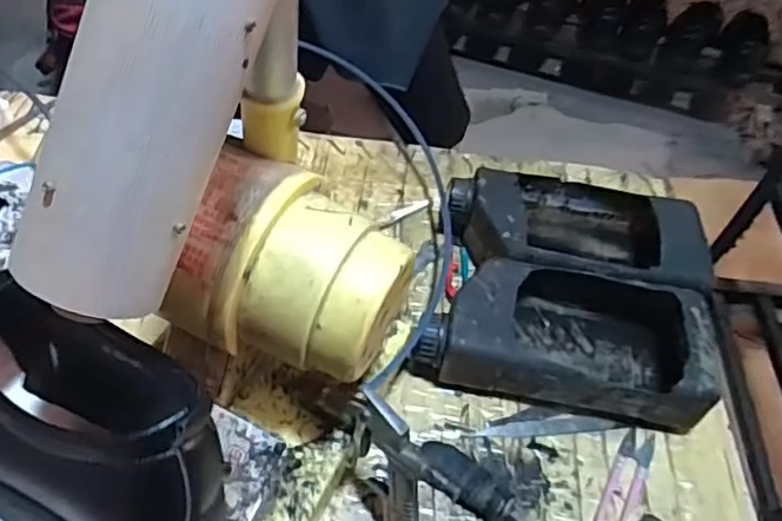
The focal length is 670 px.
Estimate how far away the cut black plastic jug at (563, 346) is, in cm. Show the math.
Edges: (422, 336), (720, 395)
Physical size ~ 25.1 cm
Apparent size = sqrt((720 - 422)**2 + (395 - 336)**2) = 304 px
Depth = focal length * physical size / apparent size = 670 * 25.1 / 304 = 55.3 cm
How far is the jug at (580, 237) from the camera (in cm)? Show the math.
Edges: (450, 213), (706, 242)
Physical size ~ 24.0 cm
Apparent size = sqrt((706 - 450)**2 + (242 - 213)**2) = 258 px
Depth = focal length * physical size / apparent size = 670 * 24.0 / 258 = 62.3 cm
